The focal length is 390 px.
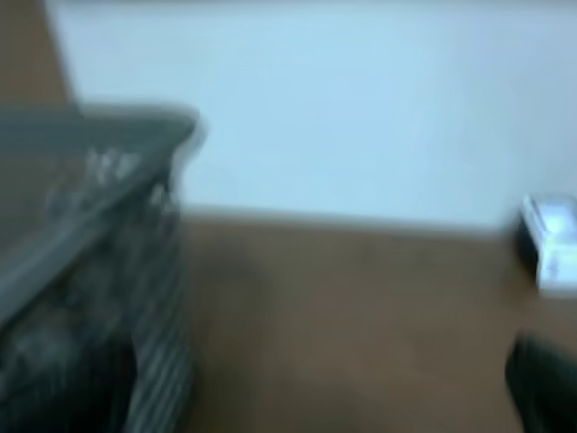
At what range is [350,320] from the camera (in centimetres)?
47.9

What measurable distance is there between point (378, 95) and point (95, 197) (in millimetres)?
484

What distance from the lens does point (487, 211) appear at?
0.630m

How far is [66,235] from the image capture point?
0.180m

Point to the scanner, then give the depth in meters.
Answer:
(561, 244), 0.490 meters

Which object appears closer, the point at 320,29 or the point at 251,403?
the point at 251,403

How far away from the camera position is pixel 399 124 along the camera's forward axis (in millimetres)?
600

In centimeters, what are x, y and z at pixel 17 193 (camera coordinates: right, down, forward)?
(-23.2, -2.0, 35.0)

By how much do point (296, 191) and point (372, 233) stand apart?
0.151 meters

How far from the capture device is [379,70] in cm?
57.4

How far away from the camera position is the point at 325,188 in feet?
2.214

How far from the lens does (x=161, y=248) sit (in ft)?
0.913

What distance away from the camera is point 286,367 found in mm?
423

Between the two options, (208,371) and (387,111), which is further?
(387,111)

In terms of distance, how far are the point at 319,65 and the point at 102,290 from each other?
0.481m

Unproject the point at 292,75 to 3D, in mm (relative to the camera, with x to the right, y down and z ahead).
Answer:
(8, -219, 606)

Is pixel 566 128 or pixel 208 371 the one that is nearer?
pixel 208 371

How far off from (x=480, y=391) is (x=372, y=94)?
0.427m
